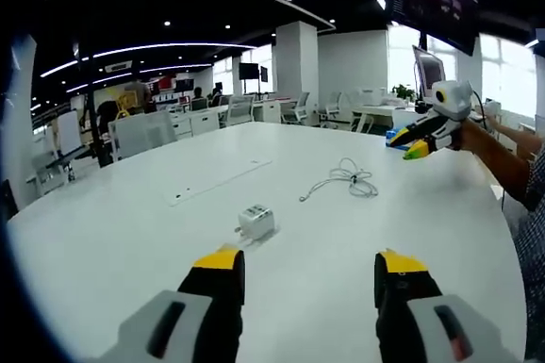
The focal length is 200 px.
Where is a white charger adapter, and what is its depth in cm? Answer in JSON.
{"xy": [255, 220], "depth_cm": 25.1}
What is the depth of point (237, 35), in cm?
454.7
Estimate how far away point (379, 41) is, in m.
4.00
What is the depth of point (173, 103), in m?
4.58
